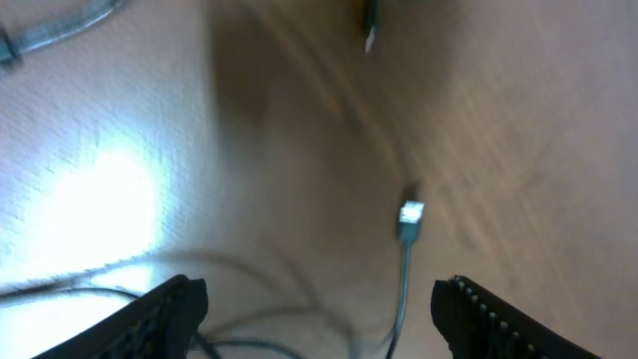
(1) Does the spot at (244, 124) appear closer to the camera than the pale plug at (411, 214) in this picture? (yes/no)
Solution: yes
